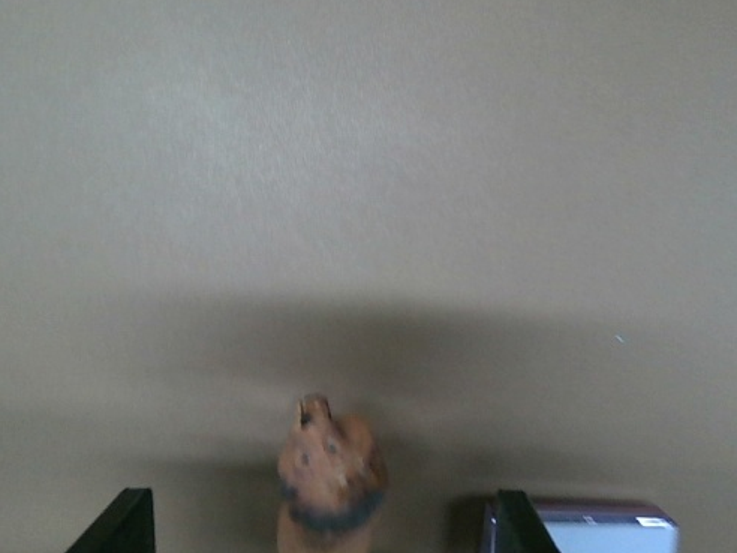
the spot at pixel (468, 490) depth (from camera): 9.1in.
depth diff the spot at pixel (202, 465) - the lion statue at (325, 510): 2.5in.
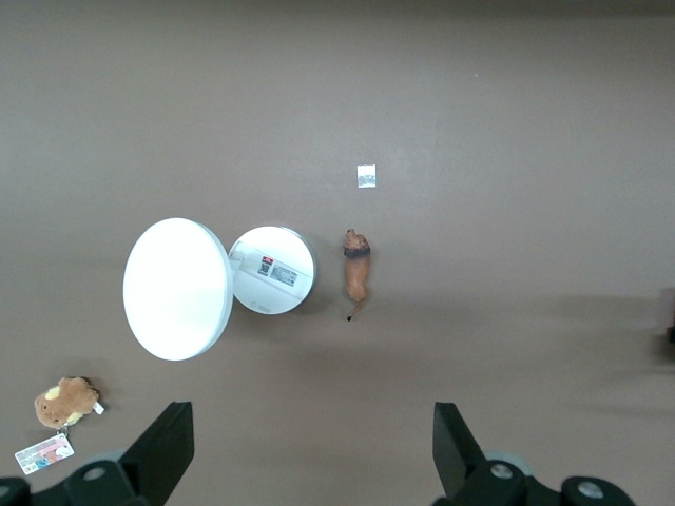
the tag at (44, 453) depth (from camera): 24.4in.
